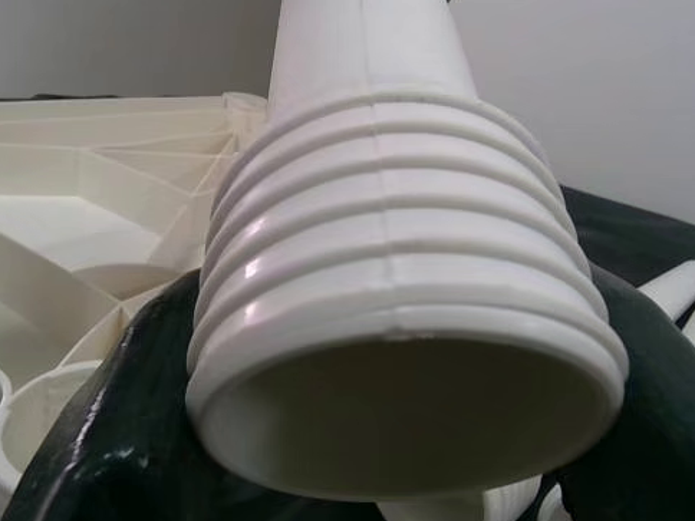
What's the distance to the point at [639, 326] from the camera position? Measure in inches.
That's 2.6 inches.

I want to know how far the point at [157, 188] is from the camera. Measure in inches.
Looks like 13.1 inches.

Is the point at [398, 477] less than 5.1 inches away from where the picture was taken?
Yes.

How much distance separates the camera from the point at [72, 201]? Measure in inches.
Estimated at 13.2 inches.

